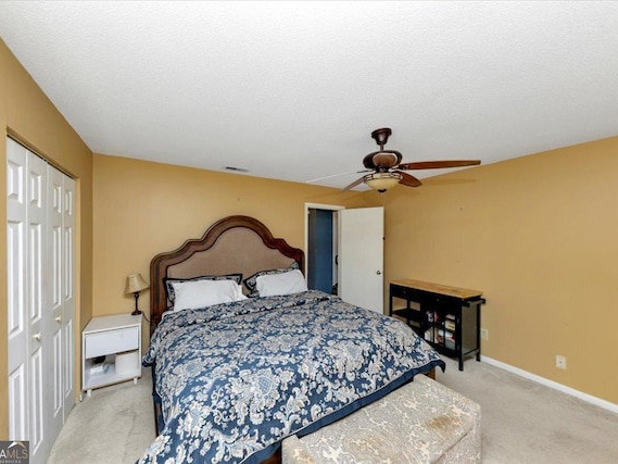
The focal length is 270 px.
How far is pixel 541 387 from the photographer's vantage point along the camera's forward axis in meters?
2.76

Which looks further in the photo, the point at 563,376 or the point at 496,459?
the point at 563,376

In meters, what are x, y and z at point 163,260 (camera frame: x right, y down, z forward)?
(-1.69, 0.33, 3.15)

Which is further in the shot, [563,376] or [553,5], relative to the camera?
[563,376]

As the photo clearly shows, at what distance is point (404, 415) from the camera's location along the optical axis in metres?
1.78

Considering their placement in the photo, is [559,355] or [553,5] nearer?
[553,5]

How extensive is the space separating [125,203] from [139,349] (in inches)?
61.0

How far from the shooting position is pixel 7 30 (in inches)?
45.9

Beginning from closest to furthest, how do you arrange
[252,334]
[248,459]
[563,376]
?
[248,459] → [252,334] → [563,376]

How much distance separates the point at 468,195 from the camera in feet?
11.5

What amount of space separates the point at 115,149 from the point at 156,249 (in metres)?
1.14

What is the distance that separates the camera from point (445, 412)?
1794 millimetres

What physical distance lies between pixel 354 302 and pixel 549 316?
8.24 feet

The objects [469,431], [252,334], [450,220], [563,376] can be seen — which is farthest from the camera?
[450,220]

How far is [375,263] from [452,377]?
181 centimetres

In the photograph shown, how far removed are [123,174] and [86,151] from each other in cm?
42

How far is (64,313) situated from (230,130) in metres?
1.93

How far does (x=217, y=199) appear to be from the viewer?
3.59 meters

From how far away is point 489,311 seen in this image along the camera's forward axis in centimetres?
327

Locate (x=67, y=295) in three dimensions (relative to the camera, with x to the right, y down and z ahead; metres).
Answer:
(-1.96, 0.51, 2.21)

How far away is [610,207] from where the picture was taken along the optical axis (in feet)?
8.00

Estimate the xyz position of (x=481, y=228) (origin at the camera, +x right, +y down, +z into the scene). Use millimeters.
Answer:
(2100, -40, 3352)

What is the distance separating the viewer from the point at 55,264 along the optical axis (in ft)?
6.42
